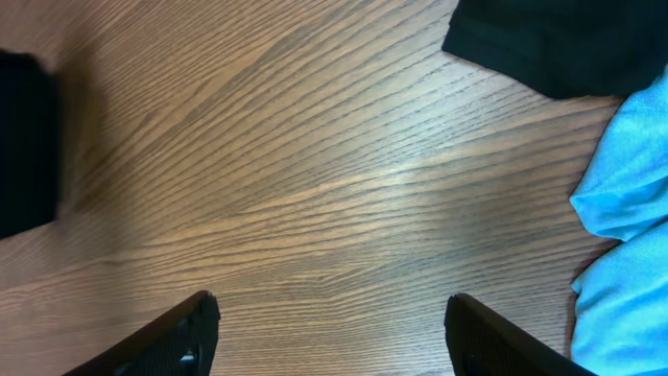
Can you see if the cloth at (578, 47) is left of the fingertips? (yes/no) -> No
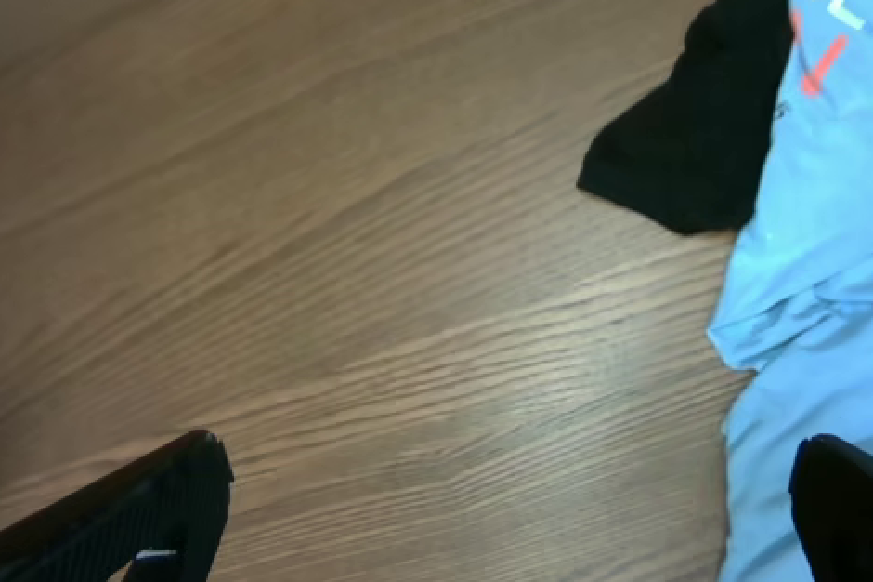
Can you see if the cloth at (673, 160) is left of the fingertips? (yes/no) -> No
